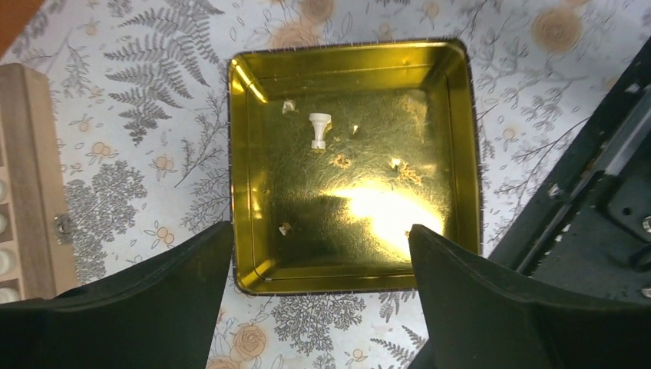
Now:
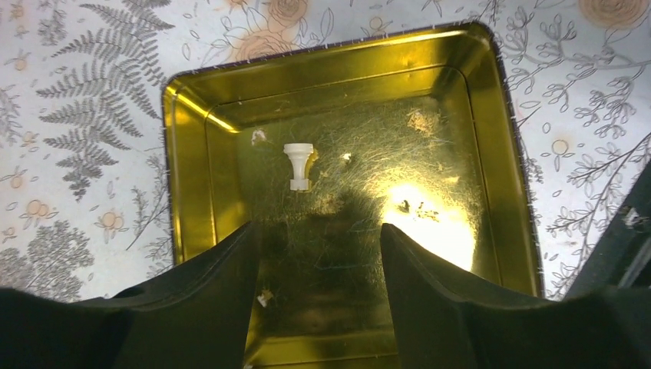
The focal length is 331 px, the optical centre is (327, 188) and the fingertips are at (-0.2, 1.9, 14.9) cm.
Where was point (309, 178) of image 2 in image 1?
[325, 141]
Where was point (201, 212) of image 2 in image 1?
[244, 158]
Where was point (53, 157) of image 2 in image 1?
[116, 108]
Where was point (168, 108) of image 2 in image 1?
[230, 78]
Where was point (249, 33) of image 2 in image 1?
[285, 25]
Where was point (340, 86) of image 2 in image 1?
[354, 74]
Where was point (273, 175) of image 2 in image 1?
[297, 136]
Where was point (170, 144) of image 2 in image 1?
[229, 104]
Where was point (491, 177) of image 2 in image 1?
[458, 151]
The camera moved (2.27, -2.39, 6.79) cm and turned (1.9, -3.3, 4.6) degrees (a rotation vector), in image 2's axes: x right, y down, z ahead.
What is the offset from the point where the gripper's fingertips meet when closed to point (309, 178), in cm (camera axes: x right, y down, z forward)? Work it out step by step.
Same point in image 1: (325, 141)
Lens distortion: small
With the camera's turn undone = (325, 141) rotated by (-1.9, 3.3, -4.6) degrees = (341, 152)
Shift in x = 341 − 309 = 32 px
Pixels from centre = 341 − 327 = 14 px
Depth = (focal length × move right − pixels from centre × move ahead) ÷ shift = (331 × 2.27 − 14 × 6.79) ÷ 32 = (751.37 − 95.06) ÷ 32 = 656.31 ÷ 32 = 20.5 cm
Right of the camera = (x − centre x) × depth ÷ focal length = (309 − 327) × 20.5 ÷ 331 = -1.1 cm
Down from the camera = (y − centre y) × depth ÷ focal length = (178 − 188) × 20.5 ÷ 331 = -0.6 cm
Offset = (right, down, depth) − fingertips = (-1.1, -0.6, 20.5) − (-0.2, 1.9, 14.9) = (-0.9, -2.5, 5.6) cm
If I closed now, would that point be between the fingertips? no
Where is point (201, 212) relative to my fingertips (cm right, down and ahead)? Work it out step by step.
Same point in image 1: (244, 158)
Lens distortion: small
With the camera's turn undone = (244, 158) rotated by (-1.9, 3.3, -4.6) degrees = (262, 175)
Shift in x = 262 − 201 = 61 px
Pixels from centre = 262 − 327 = -65 px
Depth = (focal length × move right − pixels from centre × move ahead) ÷ shift = (331 × 2.27 − (-65) × 6.79) ÷ 61 = (751.37 − (-441.35)) ÷ 61 = 1192.72 ÷ 61 = 19.6 cm
Right of the camera = (x − centre x) × depth ÷ focal length = (201 − 327) × 19.6 ÷ 331 = -7.5 cm
Down from the camera = (y − centre y) × depth ÷ focal length = (212 − 188) × 19.6 ÷ 331 = 1.4 cm
Offset = (right, down, depth) − fingertips = (-7.5, 1.4, 19.6) − (-0.2, 1.9, 14.9) = (-7.3, -0.5, 4.7) cm
If I closed now, would that point be between the fingertips? no
